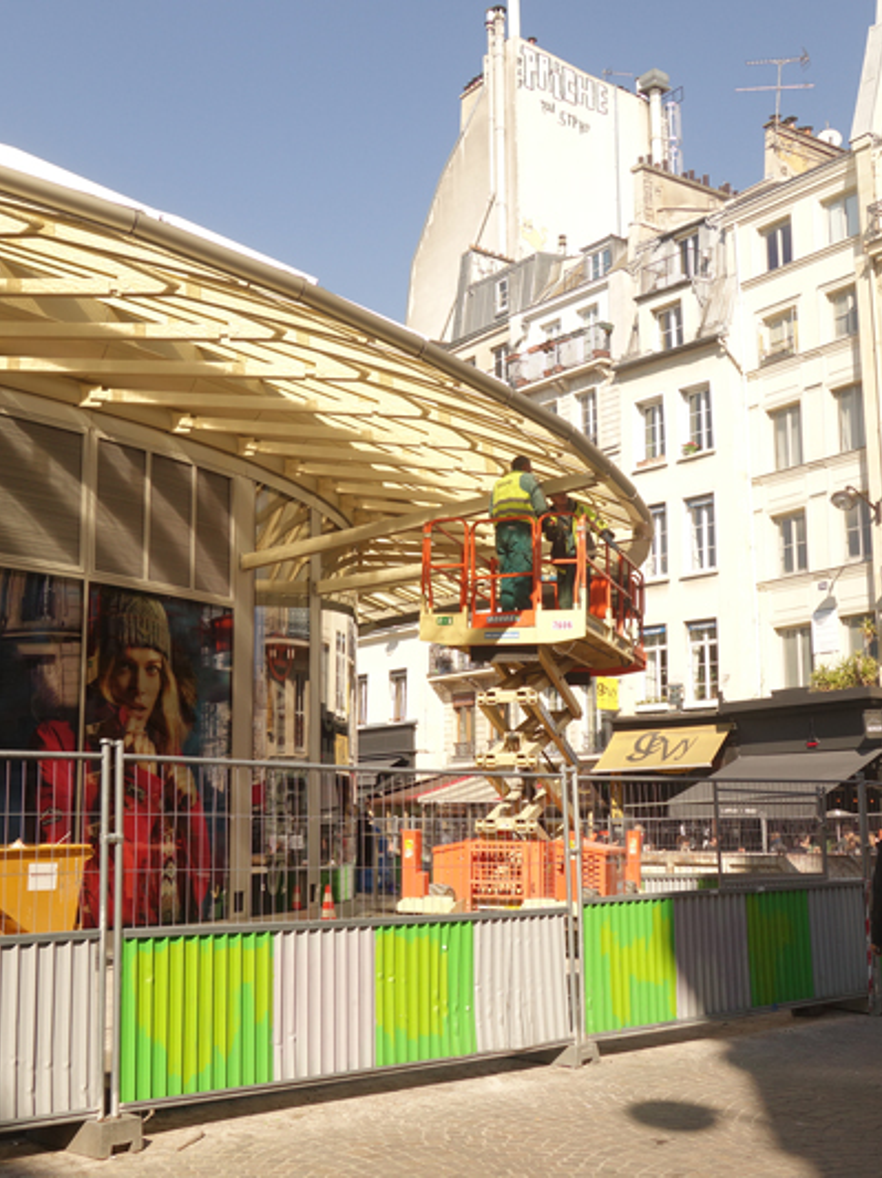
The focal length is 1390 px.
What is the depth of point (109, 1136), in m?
6.762
